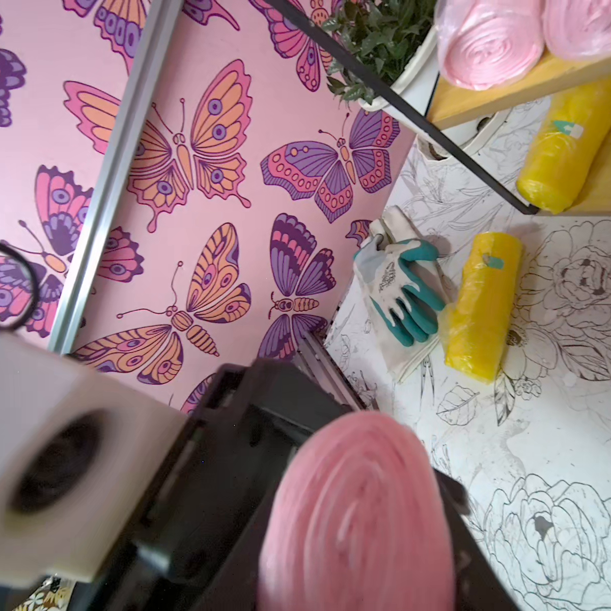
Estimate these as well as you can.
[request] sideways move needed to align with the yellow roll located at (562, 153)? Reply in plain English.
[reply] Taken left-right from the claw, the yellow roll located at (562, 153) is located 178 mm right.
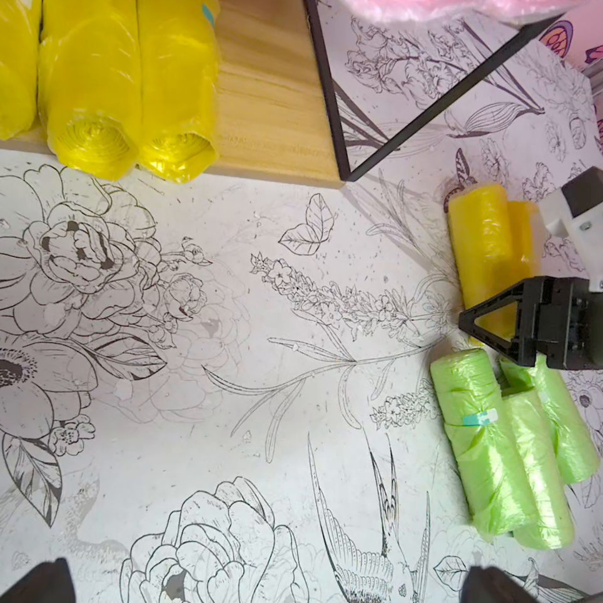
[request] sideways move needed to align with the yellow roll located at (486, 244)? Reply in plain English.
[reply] Taken left-right from the claw, the yellow roll located at (486, 244) is located 206 mm right.
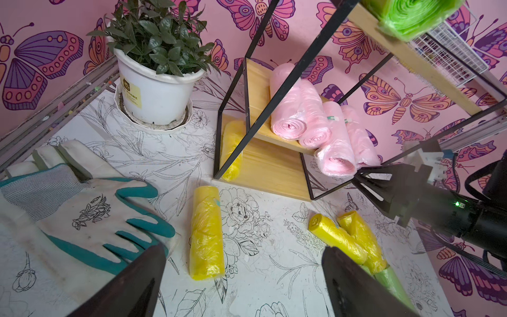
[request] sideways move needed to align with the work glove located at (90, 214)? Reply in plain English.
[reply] Taken left-right from the claw, the work glove located at (90, 214) is located 219 mm left.
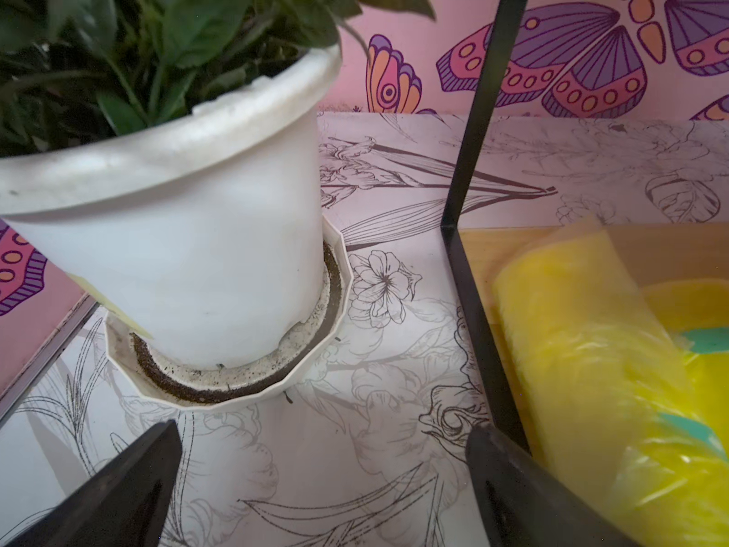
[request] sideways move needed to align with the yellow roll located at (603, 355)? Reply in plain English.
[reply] Taken left-right from the claw, the yellow roll located at (603, 355) is located 105 mm right.
